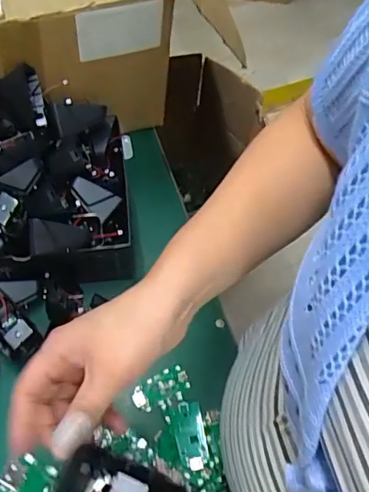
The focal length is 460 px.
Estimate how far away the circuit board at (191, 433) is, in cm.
48.6
